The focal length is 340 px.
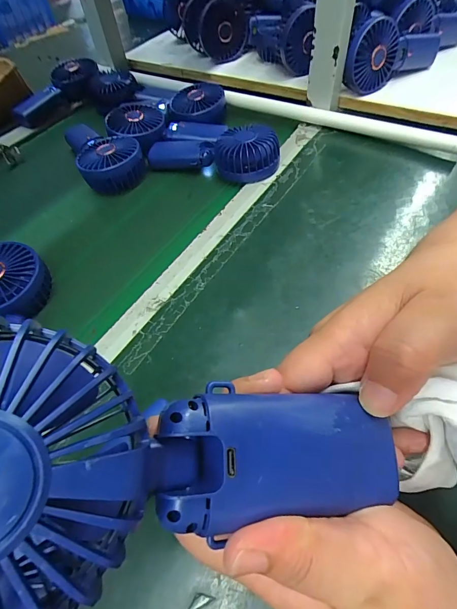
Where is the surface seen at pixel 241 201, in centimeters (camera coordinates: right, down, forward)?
(1.7, -13.2, 44.0)

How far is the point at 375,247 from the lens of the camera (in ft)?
1.228

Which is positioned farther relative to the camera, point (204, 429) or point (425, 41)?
point (425, 41)

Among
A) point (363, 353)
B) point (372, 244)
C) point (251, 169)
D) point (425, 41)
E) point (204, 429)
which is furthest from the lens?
point (425, 41)

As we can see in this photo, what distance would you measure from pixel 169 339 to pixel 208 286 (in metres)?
0.070

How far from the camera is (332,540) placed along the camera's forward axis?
0.111 m

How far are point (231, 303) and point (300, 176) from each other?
0.219m

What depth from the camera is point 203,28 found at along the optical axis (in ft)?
1.903

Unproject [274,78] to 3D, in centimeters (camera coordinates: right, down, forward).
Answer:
(7.8, -37.7, 57.6)

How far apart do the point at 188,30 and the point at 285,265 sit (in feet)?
1.750

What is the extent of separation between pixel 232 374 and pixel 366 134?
415 mm

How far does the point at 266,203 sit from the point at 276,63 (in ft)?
1.107

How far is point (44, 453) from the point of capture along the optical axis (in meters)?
0.084

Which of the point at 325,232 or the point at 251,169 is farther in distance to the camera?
the point at 251,169

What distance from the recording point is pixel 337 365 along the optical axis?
145 mm

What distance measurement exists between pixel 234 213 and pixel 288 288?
13.5 centimetres

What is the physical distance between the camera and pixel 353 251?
1.223 ft

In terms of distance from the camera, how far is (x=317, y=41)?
1.476 ft

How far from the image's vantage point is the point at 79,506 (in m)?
0.085

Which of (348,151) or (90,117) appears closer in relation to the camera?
(348,151)

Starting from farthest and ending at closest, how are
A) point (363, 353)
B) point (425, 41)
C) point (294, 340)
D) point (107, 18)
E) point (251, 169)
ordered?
point (107, 18), point (425, 41), point (251, 169), point (294, 340), point (363, 353)

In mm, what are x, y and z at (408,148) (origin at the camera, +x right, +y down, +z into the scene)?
(246, -212, 470)

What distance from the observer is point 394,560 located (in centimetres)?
11.2
